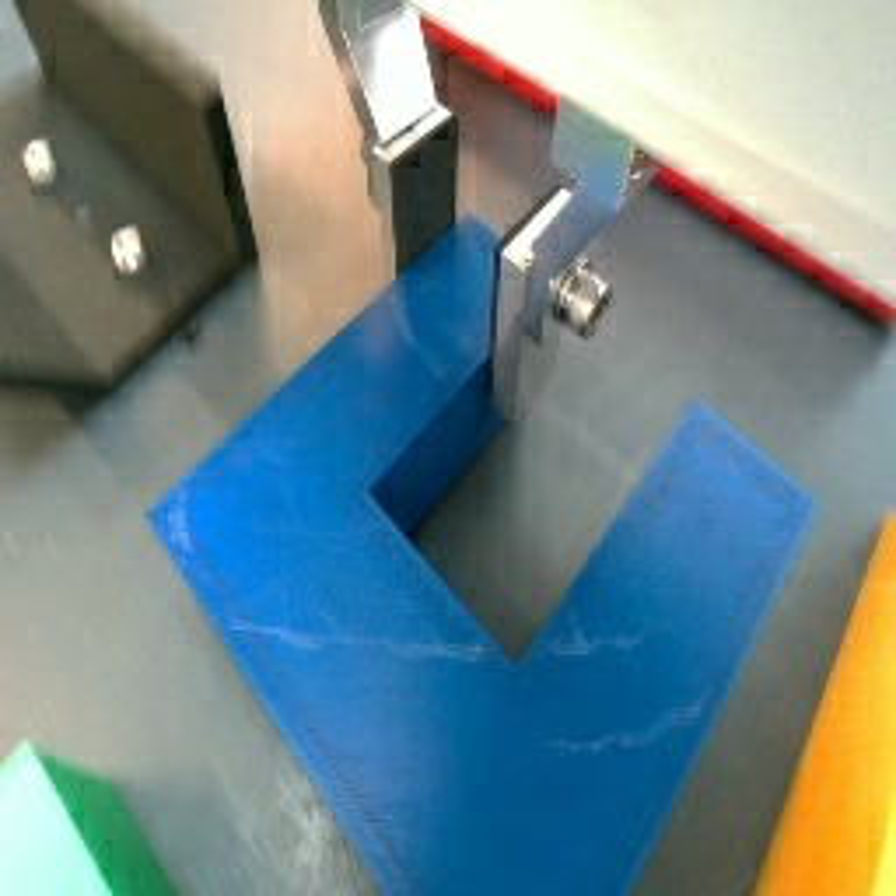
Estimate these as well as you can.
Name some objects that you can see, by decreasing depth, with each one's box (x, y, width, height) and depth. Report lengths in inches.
1. black metal bracket: [0, 0, 256, 388]; 7.1 in
2. orange block: [756, 514, 140, 382]; 4.1 in

